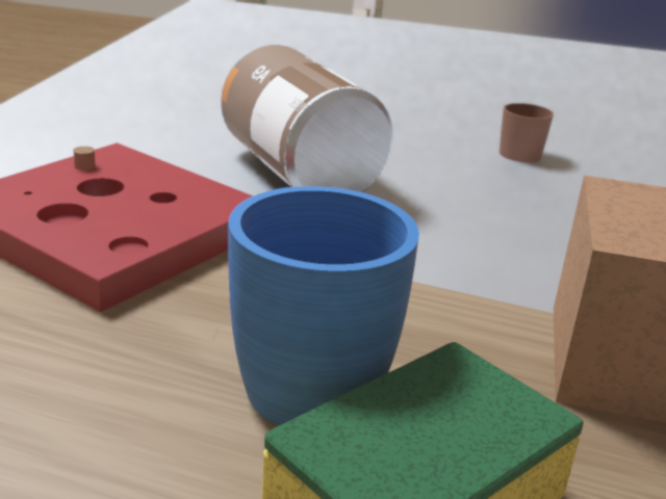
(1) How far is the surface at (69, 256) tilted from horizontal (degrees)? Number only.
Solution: 0
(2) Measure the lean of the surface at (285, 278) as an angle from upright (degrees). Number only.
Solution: 0
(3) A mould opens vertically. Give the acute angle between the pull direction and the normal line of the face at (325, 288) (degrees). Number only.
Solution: 90
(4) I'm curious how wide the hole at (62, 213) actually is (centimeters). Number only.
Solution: 3
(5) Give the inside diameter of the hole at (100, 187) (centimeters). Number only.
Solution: 3
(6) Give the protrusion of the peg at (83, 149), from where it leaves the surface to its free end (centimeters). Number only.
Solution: 1
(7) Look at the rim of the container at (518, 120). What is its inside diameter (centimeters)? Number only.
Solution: 3
